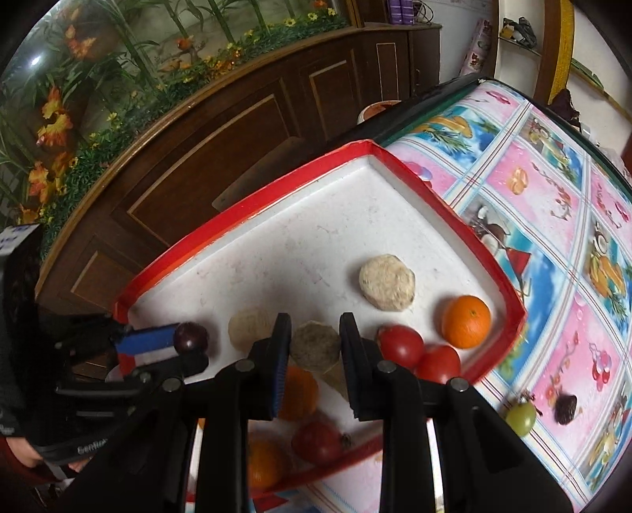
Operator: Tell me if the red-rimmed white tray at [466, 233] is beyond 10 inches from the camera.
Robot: No.
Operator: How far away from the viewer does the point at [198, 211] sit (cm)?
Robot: 84.3
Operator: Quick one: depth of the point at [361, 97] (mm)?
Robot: 1033
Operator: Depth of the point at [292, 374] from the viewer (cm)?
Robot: 13.3
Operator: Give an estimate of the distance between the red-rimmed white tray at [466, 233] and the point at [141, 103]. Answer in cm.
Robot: 88.4
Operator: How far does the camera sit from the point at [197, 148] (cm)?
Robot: 69.1
